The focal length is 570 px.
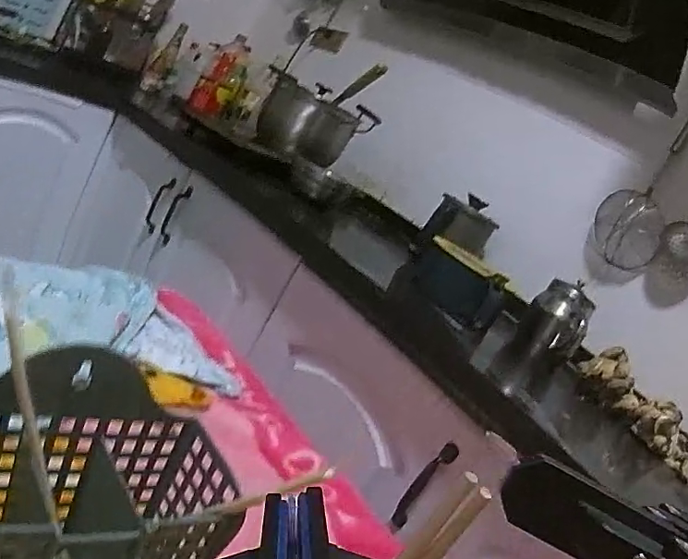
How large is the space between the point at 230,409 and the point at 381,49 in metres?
1.330

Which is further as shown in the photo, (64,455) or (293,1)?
(293,1)

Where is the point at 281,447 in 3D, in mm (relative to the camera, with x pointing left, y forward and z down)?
(66, 585, 178)

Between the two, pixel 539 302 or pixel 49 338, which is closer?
pixel 49 338

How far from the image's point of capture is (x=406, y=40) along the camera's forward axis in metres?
1.558

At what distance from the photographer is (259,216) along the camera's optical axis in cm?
90.3

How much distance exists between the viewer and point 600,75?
1140 millimetres

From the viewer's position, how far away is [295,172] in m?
1.055

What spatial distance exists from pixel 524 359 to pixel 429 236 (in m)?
0.397

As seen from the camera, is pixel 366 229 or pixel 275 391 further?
pixel 366 229

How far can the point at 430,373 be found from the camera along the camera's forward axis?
661mm

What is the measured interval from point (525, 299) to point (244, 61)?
1143mm

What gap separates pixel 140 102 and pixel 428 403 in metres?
1.118

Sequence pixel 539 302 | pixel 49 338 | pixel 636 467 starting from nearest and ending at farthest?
1. pixel 49 338
2. pixel 636 467
3. pixel 539 302

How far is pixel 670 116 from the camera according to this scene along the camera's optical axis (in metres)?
1.038

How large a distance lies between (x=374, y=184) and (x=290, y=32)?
0.742 m

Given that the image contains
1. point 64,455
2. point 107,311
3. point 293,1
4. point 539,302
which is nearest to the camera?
point 64,455

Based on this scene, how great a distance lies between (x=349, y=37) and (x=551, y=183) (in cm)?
86.6

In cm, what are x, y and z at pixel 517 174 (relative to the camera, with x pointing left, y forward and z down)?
(-40.0, 126.3, -25.1)

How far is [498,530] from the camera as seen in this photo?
57.0cm

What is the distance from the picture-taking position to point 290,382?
81.1 cm

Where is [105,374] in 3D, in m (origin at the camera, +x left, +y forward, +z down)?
(0.128, 0.285, 0.049)

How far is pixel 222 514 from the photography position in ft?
0.950
